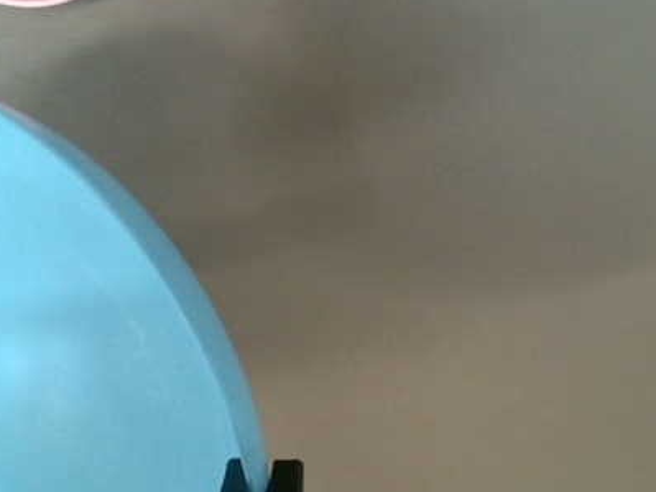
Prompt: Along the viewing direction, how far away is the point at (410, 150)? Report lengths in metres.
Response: 0.357 m.

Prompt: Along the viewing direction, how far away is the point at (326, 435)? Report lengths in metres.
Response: 0.461 m.

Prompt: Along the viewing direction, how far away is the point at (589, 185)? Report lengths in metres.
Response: 0.352 m.

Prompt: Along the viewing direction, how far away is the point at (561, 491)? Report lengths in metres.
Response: 0.457 m.

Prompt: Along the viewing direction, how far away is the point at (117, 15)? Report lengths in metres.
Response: 0.344 m.

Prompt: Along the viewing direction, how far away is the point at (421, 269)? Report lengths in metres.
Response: 0.389 m.

